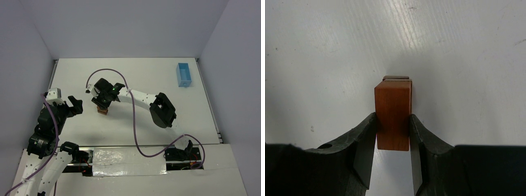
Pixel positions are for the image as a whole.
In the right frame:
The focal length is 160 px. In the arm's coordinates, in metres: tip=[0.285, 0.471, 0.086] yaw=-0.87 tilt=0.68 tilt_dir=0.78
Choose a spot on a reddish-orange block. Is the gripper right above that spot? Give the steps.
Reddish-orange block: pixel (393, 115)
Going straight down, the gripper lands at: (392, 117)
Offset right in the picture ≈ 0.002 m
Offset up in the picture ≈ 0.005 m
Picture right, in the arm's axes = (cos(yaw), sin(yaw)) = (cos(-0.87), sin(-0.87)) = (0.645, -0.764)
Picture up, in the arm's axes = (-sin(yaw), cos(yaw)) = (0.764, 0.645)
Move = offset right × picture right + offset up × picture up = 0.002 × (0.645, -0.764) + 0.005 × (0.764, 0.645) = (0.005, 0.002) m
Goal = tip + move = (0.285, 0.471) + (0.005, 0.002) = (0.290, 0.473) m
Length of the move = √(0.005² + 0.002²) = 0.005 m
Lined up (within 0.02 m)? 0.005 < 0.02, so yes
